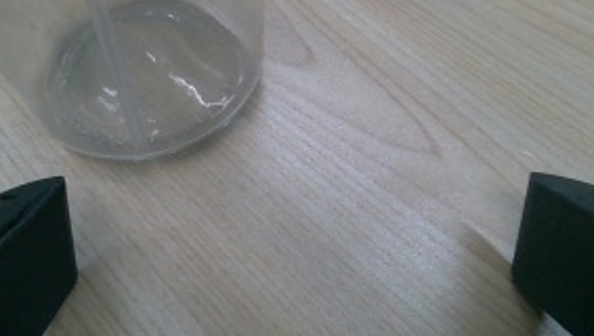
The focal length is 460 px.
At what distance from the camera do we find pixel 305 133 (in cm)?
11.3

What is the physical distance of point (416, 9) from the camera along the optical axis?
13.6cm

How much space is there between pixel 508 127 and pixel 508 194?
0.019 m

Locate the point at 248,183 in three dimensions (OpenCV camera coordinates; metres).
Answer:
(-0.011, 0.004, 0.105)

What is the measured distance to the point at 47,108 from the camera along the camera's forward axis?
0.098 m

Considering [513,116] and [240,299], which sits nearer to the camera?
[240,299]

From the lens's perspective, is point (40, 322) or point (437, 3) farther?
point (437, 3)

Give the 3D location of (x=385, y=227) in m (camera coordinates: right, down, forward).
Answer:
(0.019, 0.013, 0.103)

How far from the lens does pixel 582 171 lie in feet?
0.376

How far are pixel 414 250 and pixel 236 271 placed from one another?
0.038 m

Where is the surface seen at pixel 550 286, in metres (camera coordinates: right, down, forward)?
(0.042, 0.020, 0.080)

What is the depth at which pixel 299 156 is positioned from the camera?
0.110 metres

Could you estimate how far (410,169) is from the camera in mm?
111

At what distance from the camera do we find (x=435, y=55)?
0.421ft

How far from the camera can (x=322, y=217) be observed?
103mm

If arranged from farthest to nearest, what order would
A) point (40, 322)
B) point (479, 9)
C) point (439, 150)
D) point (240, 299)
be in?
1. point (479, 9)
2. point (439, 150)
3. point (240, 299)
4. point (40, 322)

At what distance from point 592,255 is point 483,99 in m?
0.059

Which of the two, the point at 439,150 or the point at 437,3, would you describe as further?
the point at 437,3

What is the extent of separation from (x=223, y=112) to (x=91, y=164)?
0.034m

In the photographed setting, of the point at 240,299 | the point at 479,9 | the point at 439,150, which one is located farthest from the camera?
the point at 479,9

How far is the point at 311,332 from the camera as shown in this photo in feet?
0.299

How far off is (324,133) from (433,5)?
0.188ft

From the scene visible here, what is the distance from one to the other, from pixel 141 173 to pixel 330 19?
2.73 inches
